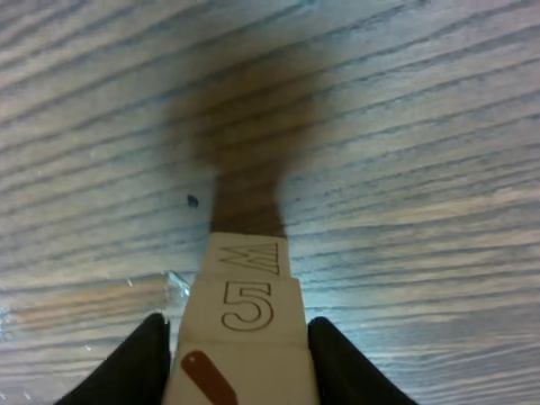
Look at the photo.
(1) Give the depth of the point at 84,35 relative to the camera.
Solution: 11.0 centimeters.
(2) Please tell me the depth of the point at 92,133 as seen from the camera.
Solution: 12.2 centimeters.
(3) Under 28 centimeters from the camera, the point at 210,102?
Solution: Yep.
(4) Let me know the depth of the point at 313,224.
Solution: 13.8 centimeters.
